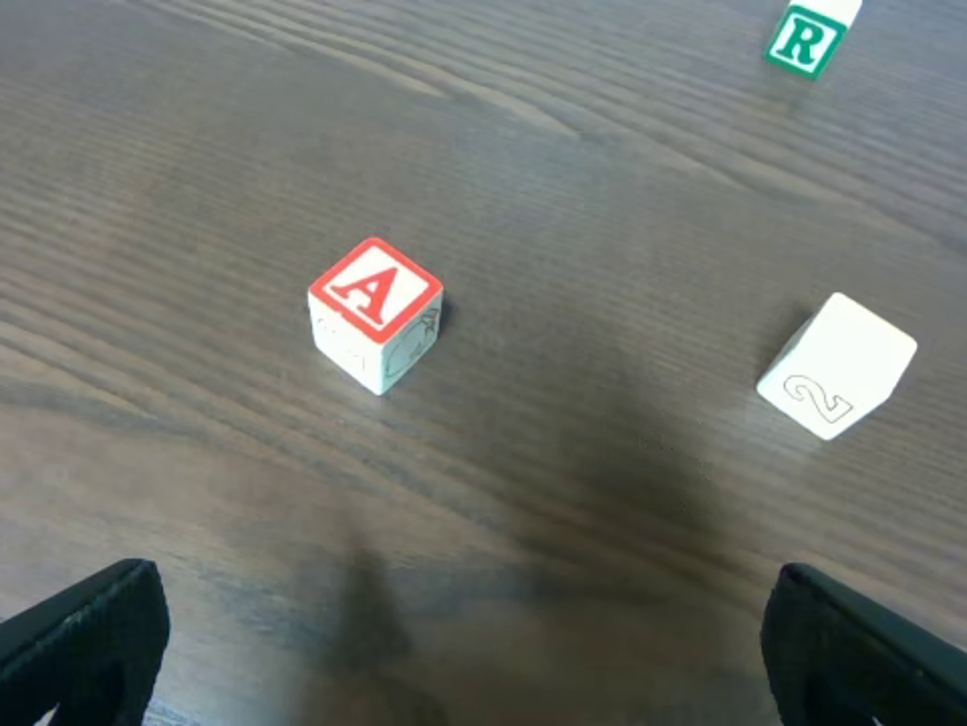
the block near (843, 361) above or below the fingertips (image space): above
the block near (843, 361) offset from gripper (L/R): right by 0.119 meters
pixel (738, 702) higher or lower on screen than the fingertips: lower
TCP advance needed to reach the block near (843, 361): 0.111 meters
